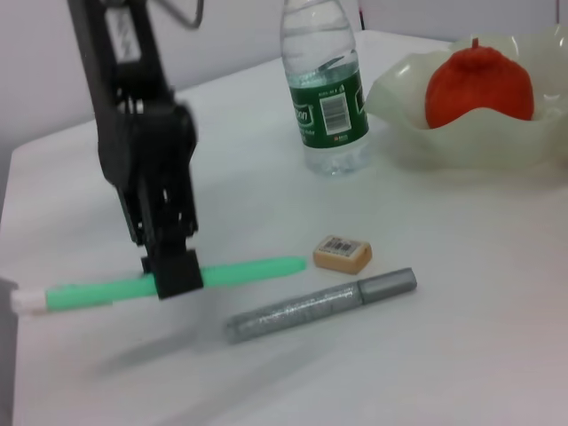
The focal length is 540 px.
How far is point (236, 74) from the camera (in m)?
0.852
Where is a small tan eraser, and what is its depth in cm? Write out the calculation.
Position in the image: (342, 255)
Edges: (315, 249), (370, 260)
Size in the image = sqrt((370 - 315)**2 + (260 - 249)**2) = 56 px
True size ~ 3.6 cm
Depth = focal length * true size / size in the image = 540 * 3.6 / 56 = 34.7 cm
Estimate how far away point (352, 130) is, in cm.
44.1
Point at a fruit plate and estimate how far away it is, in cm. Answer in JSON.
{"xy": [485, 138], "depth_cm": 37.1}
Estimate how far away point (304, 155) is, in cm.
47.7
